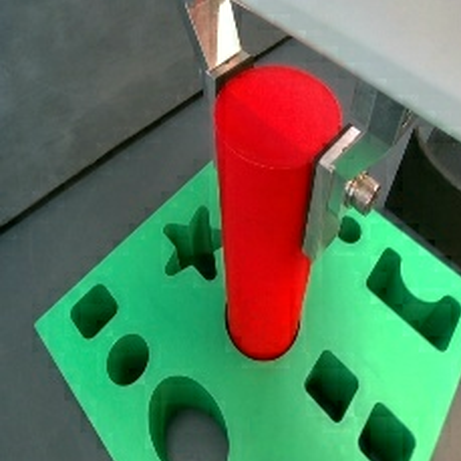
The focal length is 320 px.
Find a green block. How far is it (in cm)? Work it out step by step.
Location: (351, 419)
Edge pixels: (57, 303), (446, 416)
Size in pixels = √((446 − 57)² + (416 − 303)²) = 405 px
Actual size ≈ 26.0 cm
Depth = focal length × actual size / size in pixels = 320 × 26.0 / 405 = 20.5 cm
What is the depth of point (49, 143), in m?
0.32
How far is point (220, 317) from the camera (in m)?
0.22
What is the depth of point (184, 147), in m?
0.36
